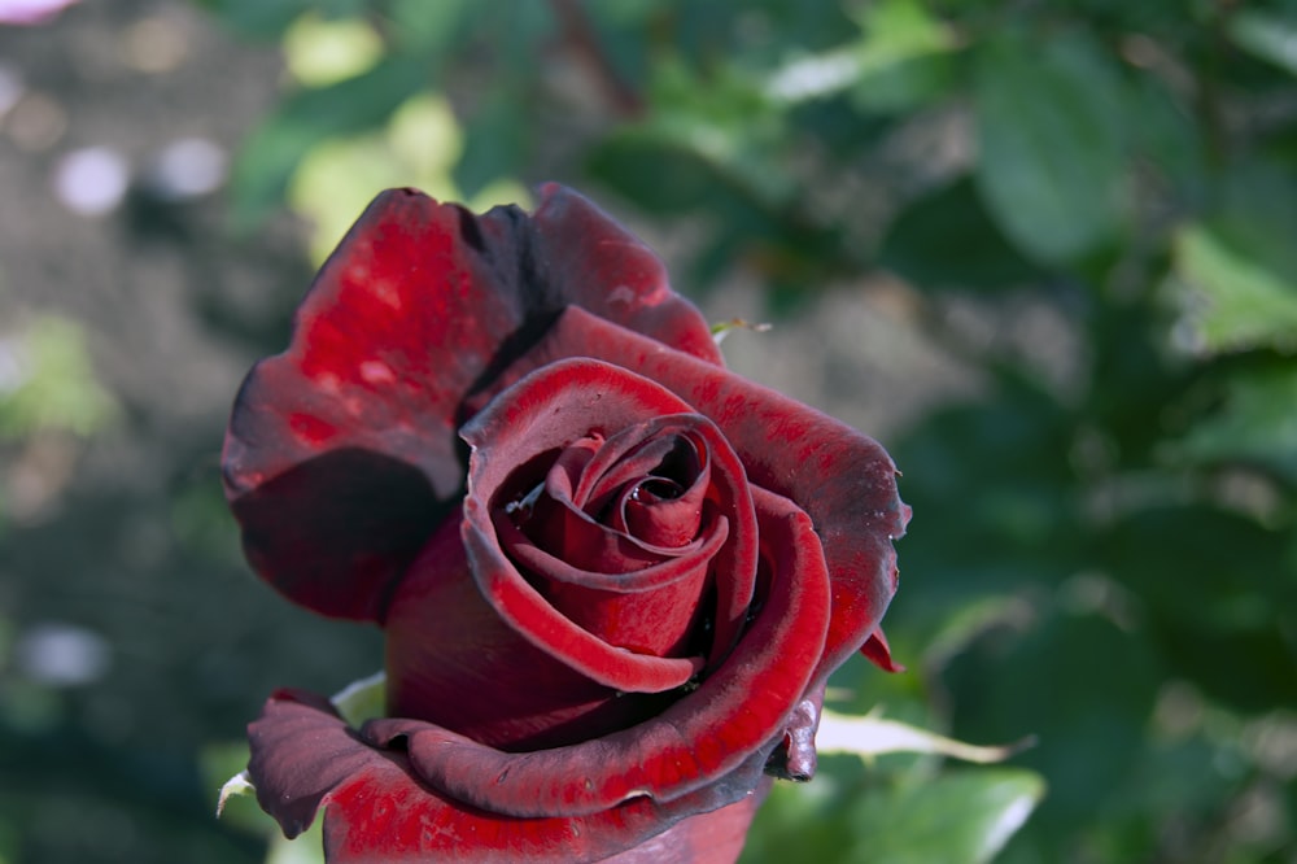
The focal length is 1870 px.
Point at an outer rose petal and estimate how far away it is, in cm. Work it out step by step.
Pixel: (414, 376)
Opposite edges: (247, 548), (593, 205)
Span in the image = √((593 - 247)² + (548 - 205)²) = 487 px
Real span ≈ 5.8 cm
Distance from the camera = focal length · real span / span in the image = 1870 · 5.8 / 487 = 22.3 cm
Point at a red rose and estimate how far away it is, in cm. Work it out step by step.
Pixel: (546, 544)
Opposite edges: (359, 222), (728, 855)
Span in the image = √((728 - 359)² + (855 - 222)²) = 733 px
Real span ≈ 7.8 cm
Distance from the camera = focal length · real span / span in the image = 1870 · 7.8 / 733 = 19.9 cm
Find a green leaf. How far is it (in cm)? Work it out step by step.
Pixel: (896, 817)
Opposite edges: (751, 833), (1039, 799)
Span in the image = √((1039 - 751)² + (833 - 799)²) = 290 px
Real span ≈ 4.1 cm
Distance from the camera = focal length · real span / span in the image = 1870 · 4.1 / 290 = 26.4 cm
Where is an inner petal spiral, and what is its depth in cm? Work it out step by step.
Pixel: (623, 536)
Opposite edges: (581, 437), (675, 655)
Span in the image = √((675 - 581)² + (655 - 437)²) = 237 px
Real span ≈ 2.5 cm
Distance from the camera = focal length · real span / span in the image = 1870 · 2.5 / 237 = 19.7 cm
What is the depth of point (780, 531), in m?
0.20
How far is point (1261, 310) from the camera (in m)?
0.32
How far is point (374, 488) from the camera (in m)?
0.23
